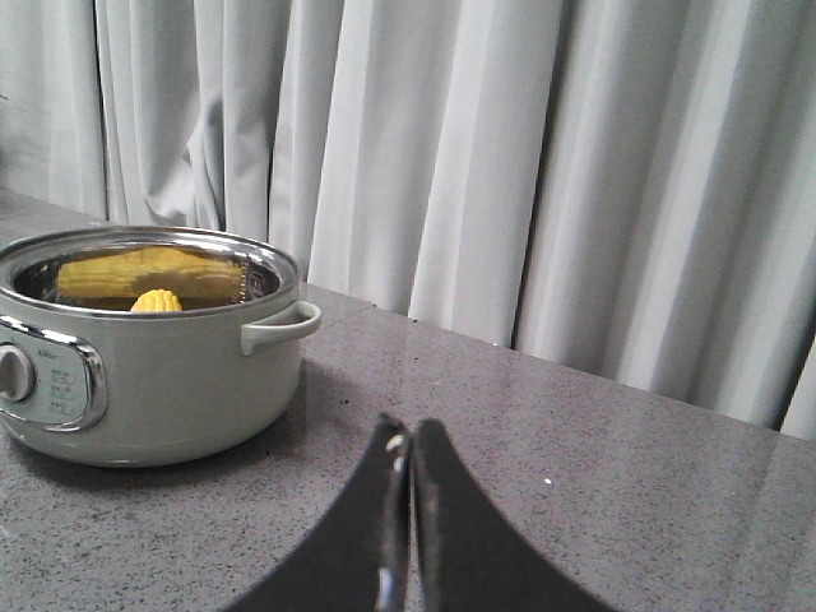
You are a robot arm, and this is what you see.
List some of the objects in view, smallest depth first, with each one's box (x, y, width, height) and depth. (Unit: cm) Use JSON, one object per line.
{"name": "gray metal pot", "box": [0, 227, 321, 240], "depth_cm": 42.4}
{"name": "yellow corn cob", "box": [130, 289, 52, 23], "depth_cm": 55.9}
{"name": "yellow corn cob", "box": [57, 246, 188, 55], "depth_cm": 59.1}
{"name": "white curtain", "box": [0, 0, 816, 440], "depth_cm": 72.7}

